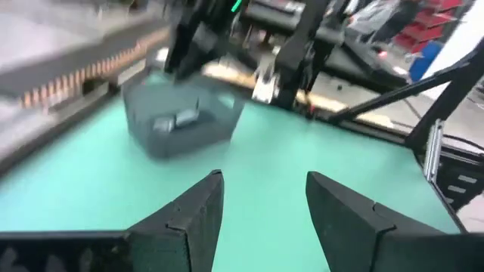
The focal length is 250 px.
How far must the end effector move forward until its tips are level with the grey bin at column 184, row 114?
40.3 centimeters in the pointing direction.
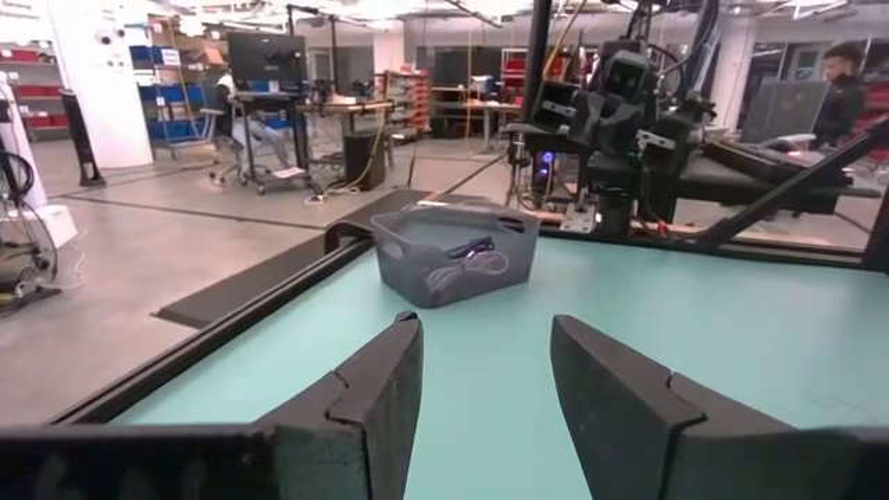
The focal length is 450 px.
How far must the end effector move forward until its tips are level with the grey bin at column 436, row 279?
39.8 centimeters in the pointing direction.
